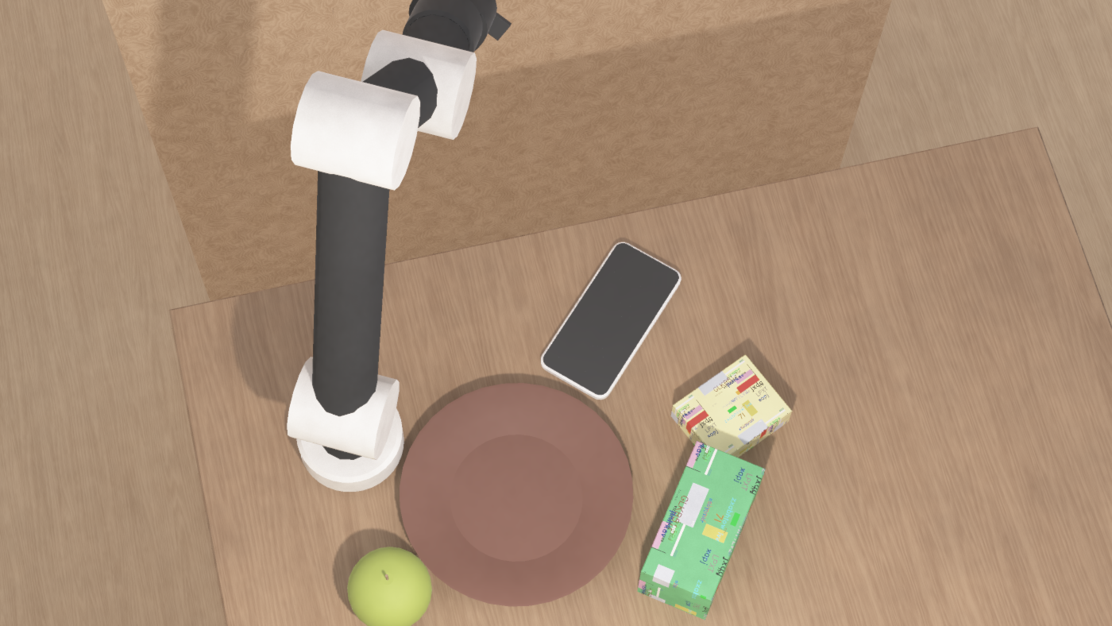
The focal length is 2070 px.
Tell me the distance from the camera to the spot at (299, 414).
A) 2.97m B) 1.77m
B
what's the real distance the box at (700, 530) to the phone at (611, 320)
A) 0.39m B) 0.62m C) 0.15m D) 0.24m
D
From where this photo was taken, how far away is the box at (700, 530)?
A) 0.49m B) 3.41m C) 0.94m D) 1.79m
D
